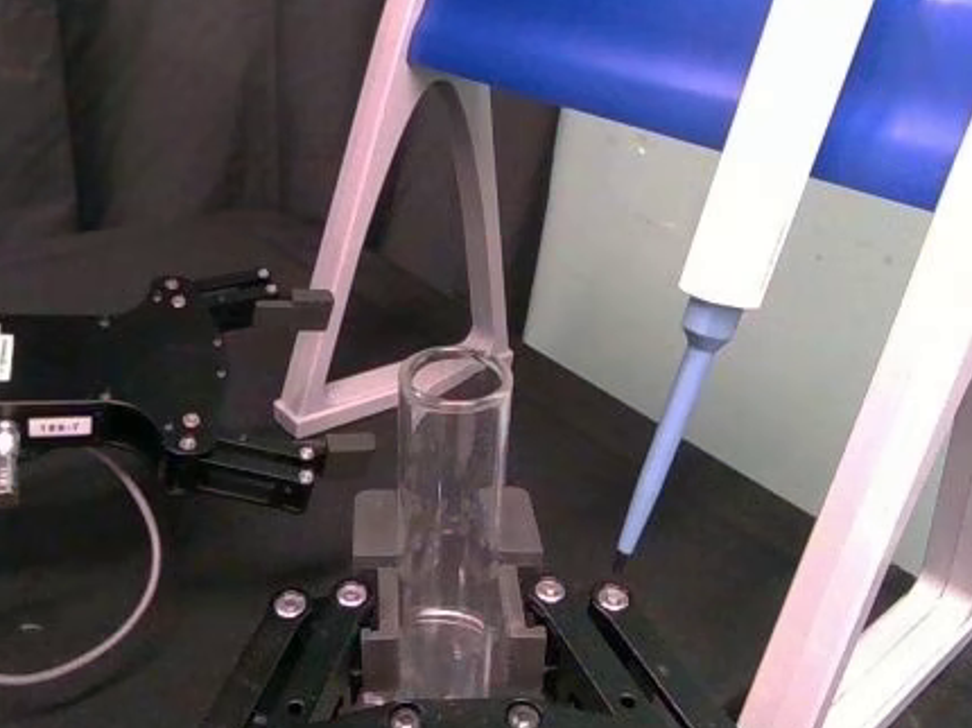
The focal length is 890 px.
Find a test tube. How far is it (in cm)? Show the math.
Pixel: (469, 380)
Edges: (401, 523), (498, 523)
Size in the image = 498 − 401 = 97 px
Physical size ≈ 1.5 cm
Depth = focal length × physical size ÷ size in the image = 890 × 1.5 ÷ 97 = 13.8 cm
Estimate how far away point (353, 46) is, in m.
0.821
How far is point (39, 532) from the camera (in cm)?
40.3
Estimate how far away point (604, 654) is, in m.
0.124
